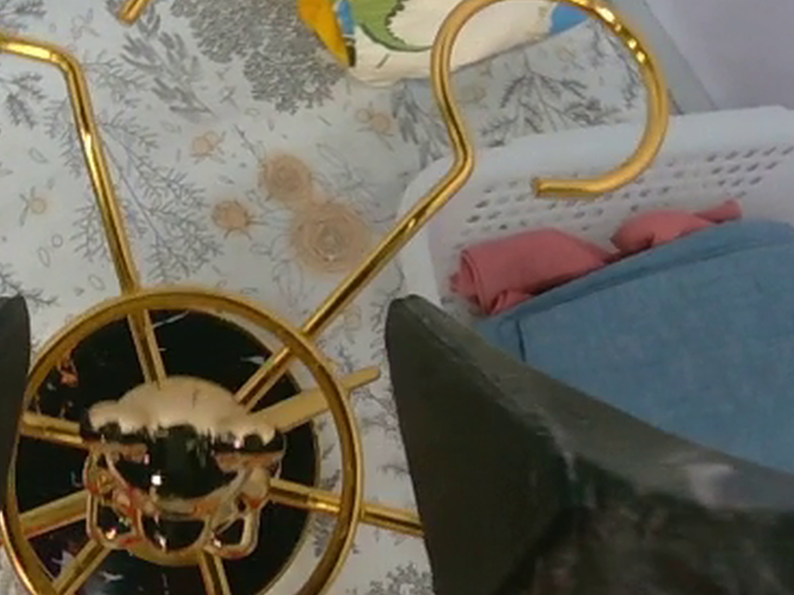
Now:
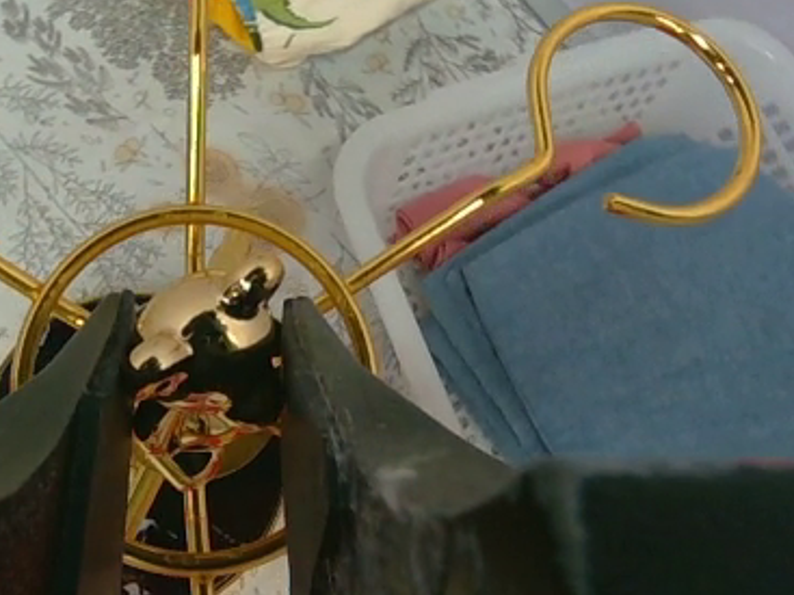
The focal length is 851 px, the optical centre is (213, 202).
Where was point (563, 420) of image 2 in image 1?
hidden
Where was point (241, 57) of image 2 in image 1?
[334, 68]
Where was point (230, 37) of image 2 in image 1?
[326, 47]
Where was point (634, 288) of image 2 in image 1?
[698, 376]
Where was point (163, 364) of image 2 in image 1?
moved
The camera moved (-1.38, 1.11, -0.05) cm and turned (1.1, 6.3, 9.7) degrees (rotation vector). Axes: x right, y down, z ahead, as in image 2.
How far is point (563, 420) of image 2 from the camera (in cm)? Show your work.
Match in image 1: hidden, so can't triangulate
Depth: about 42.1 cm
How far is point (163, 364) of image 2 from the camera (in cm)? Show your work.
Match in image 1: it moved, so can't triangulate
Depth: about 13.1 cm
